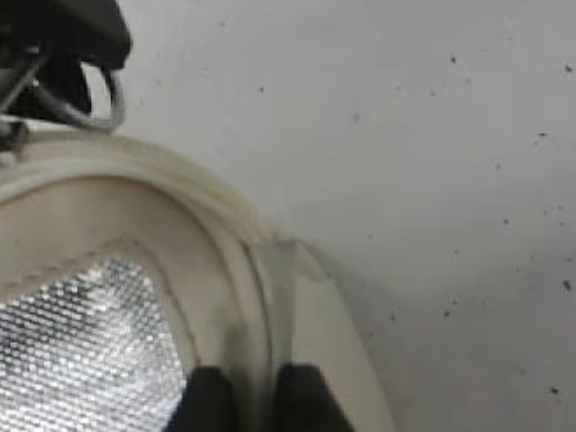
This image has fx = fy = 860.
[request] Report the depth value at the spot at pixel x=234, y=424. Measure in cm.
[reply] About 10.4 cm from the camera.
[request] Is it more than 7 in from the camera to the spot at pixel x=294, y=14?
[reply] Yes
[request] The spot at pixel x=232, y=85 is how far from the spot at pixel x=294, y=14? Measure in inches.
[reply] About 1.1 in.
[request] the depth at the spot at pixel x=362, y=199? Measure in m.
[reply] Maybe 0.245 m.
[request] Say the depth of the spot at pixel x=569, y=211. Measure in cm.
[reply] Roughly 22.9 cm from the viewpoint.
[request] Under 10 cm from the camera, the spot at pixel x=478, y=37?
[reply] No
